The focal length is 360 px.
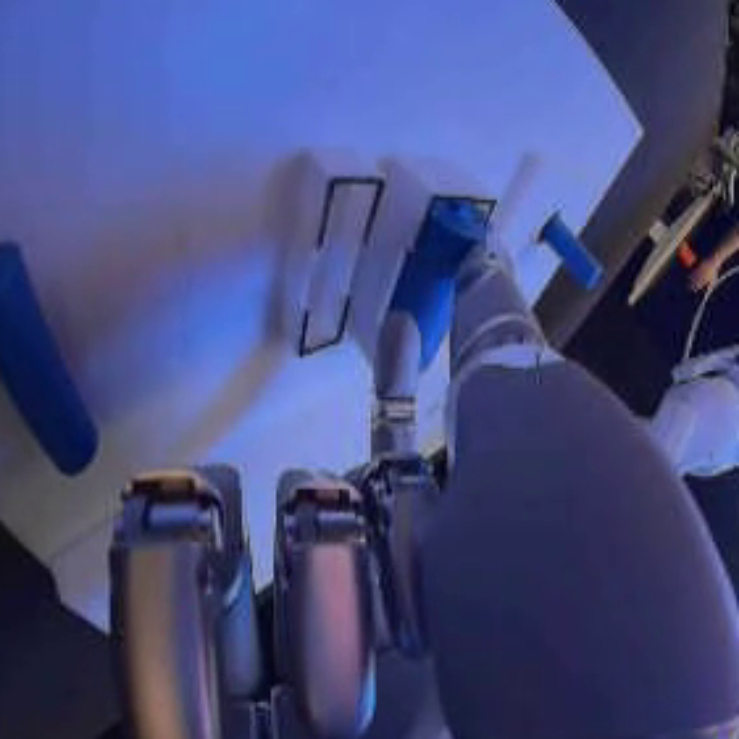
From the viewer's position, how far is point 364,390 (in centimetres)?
20.4

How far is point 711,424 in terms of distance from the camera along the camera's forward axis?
234 millimetres

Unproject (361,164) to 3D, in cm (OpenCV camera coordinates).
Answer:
(-0.4, -5.0, 10.3)

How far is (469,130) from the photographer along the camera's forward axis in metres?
0.124

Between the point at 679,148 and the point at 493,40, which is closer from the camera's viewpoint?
the point at 493,40

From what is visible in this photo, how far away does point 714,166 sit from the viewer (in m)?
0.811

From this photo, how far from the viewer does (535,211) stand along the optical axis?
0.615ft

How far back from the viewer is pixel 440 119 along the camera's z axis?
11.3 cm

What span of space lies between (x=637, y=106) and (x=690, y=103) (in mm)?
167

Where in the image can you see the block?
(27,356)

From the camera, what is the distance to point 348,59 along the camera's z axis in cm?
8.4

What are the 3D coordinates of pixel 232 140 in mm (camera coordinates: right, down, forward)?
(-35, -45, 81)

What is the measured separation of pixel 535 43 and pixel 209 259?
0.130 meters

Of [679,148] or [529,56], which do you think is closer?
[529,56]

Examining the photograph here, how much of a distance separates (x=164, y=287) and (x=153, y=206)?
0.020 metres

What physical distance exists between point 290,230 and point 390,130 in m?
0.040

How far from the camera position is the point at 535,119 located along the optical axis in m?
0.138

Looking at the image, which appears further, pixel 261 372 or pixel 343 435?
pixel 343 435
